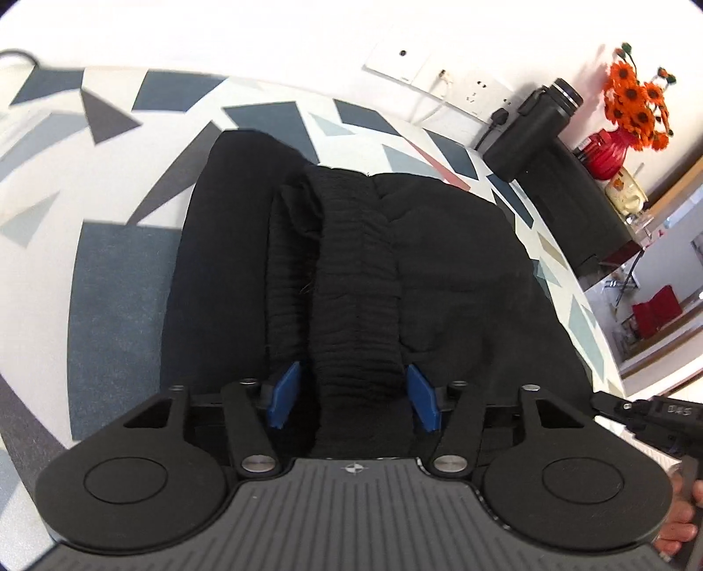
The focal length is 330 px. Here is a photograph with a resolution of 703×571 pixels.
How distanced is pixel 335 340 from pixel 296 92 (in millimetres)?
396

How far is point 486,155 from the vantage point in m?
0.586

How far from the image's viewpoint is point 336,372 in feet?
0.489

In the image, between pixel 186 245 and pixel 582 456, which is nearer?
pixel 582 456

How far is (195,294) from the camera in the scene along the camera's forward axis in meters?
0.152

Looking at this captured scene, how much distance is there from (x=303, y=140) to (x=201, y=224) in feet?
0.726

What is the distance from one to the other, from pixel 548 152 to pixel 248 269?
0.690 metres

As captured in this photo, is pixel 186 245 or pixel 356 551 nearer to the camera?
pixel 356 551

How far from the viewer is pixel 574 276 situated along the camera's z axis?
544mm

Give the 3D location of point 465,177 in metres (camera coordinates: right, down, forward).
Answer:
(0.182, -0.184, 0.494)

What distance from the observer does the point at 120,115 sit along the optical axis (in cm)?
23.4

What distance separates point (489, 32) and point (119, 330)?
61.8 centimetres

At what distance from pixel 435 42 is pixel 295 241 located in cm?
44.7

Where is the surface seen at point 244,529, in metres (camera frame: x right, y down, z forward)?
(-0.018, 0.040, 0.042)

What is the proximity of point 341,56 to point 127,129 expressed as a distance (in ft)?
1.027

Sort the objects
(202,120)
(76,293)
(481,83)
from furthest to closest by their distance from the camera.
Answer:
(481,83), (202,120), (76,293)

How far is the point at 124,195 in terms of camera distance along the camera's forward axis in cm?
20.0

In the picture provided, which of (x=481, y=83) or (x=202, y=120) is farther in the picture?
(x=481, y=83)

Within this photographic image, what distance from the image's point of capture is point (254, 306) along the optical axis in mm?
161

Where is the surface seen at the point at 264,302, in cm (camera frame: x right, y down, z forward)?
(-4.6, 0.6, 16.4)

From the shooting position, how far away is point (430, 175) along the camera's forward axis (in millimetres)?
438

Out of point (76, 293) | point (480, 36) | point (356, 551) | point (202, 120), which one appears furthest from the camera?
point (480, 36)

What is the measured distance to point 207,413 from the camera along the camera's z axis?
8.6 cm
